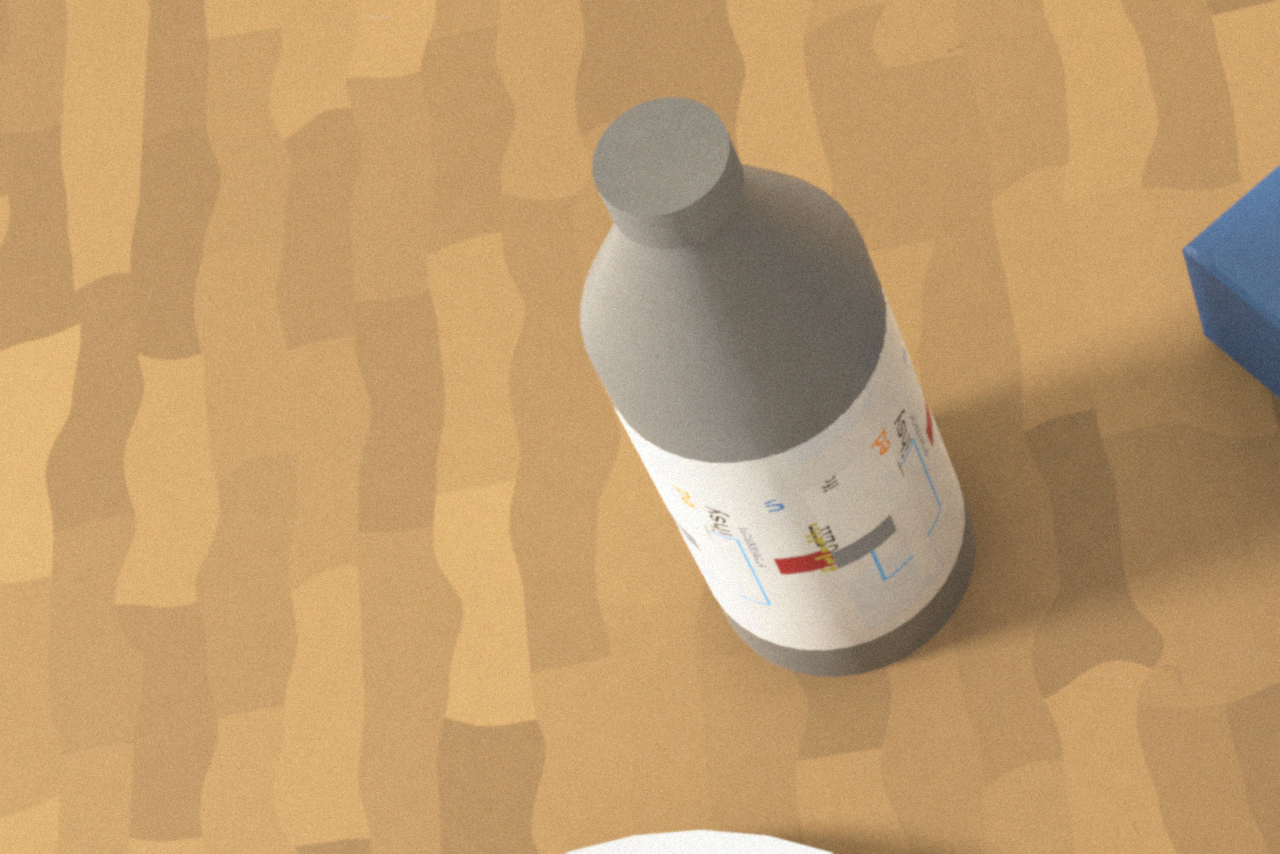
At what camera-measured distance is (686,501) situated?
857 millimetres

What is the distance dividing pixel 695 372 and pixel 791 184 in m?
0.049

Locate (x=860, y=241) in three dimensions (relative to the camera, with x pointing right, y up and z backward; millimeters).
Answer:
(49, 41, -826)

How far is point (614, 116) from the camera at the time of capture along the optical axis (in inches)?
40.33

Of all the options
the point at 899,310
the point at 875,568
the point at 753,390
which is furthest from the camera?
the point at 899,310

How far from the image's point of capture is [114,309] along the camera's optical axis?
1036mm

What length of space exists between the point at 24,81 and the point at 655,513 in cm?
25.7

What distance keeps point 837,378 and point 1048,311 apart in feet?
0.500

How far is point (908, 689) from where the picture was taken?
2.993 ft

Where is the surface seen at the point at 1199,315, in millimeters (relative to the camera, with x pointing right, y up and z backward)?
(140, 28, -930)

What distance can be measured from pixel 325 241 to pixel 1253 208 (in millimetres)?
267

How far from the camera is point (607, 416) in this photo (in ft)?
3.200

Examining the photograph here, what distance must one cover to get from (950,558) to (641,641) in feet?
0.279

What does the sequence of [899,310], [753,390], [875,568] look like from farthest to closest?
[899,310]
[875,568]
[753,390]

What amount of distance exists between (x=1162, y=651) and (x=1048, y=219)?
0.429ft

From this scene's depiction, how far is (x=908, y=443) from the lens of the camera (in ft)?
2.825

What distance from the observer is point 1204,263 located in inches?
35.45

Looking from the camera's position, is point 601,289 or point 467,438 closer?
point 601,289

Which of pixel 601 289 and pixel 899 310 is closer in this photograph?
pixel 601 289

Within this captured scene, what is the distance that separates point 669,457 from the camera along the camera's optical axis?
83.7 cm

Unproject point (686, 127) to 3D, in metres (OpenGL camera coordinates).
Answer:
(0.010, 0.063, -0.787)

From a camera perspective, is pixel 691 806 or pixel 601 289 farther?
pixel 691 806

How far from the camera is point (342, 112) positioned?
105.0 centimetres
